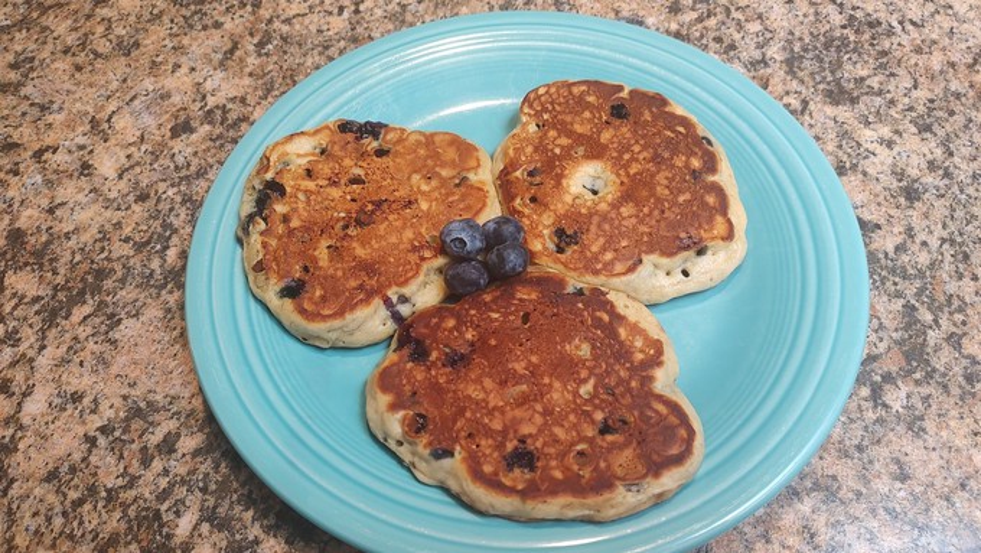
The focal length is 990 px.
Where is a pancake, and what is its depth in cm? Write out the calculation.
Pixel: (537, 400)
Opposite edges: (370, 377), (701, 432)
Size in the image = √((701 − 370)² + (432 − 377)²) = 336 px
Real size ≈ 12.4 cm
Depth = focal length × real size / size in the image = 990 × 12.4 / 336 = 36.5 cm
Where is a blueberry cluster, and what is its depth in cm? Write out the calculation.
Pixel: (486, 247)
Opposite edges: (443, 273), (524, 234)
Size in the image = √((524 − 443)² + (273 − 234)²) = 90 px
Real size ≈ 3.5 cm
Depth = focal length × real size / size in the image = 990 × 3.5 / 90 = 38.5 cm
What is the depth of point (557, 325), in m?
0.380
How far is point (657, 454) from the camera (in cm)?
35.5
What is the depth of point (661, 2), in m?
0.522
